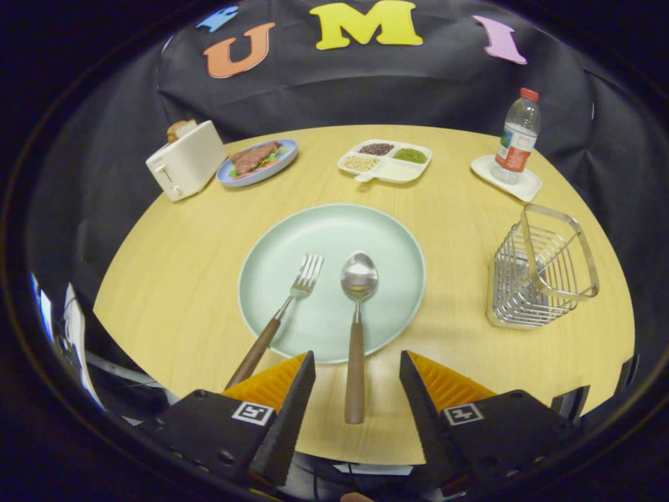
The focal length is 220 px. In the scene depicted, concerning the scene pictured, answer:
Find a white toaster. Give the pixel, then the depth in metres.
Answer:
(187, 167), 0.384 metres

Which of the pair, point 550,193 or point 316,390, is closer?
point 316,390

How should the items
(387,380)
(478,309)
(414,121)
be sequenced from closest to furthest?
(387,380), (478,309), (414,121)

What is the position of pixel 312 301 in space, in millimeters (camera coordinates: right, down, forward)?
(-23, 59, 225)

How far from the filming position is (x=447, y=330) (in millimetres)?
179

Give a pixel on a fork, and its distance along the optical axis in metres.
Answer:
(283, 310), 0.207 metres

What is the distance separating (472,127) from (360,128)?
16.92 inches

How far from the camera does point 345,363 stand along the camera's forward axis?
179mm

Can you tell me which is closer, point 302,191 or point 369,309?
point 369,309

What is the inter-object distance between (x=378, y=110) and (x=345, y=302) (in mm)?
752

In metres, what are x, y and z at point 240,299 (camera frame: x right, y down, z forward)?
(-0.102, 0.057, 0.220)

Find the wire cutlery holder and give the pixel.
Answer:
[541,275]

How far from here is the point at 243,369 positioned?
13.8 cm

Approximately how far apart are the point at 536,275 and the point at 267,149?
0.549 m

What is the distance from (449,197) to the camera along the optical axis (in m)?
0.305

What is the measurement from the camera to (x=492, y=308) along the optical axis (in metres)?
0.165

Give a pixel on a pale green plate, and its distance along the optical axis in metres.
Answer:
(394, 244), 0.244 metres

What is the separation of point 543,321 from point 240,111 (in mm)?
1044

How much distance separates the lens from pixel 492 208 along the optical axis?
0.902 ft

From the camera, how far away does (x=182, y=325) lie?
234 mm

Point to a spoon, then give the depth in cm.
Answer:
[357,307], 20.6 cm

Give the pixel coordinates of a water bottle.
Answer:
(518, 137)

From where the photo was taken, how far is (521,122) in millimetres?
200
